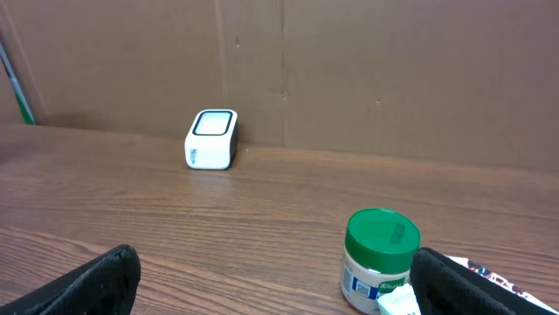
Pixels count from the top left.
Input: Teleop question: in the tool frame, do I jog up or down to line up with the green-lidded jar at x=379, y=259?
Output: Down.
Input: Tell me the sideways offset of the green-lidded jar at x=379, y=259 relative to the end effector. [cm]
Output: Right 8.7 cm.
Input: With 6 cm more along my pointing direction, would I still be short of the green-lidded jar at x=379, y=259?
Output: Yes.
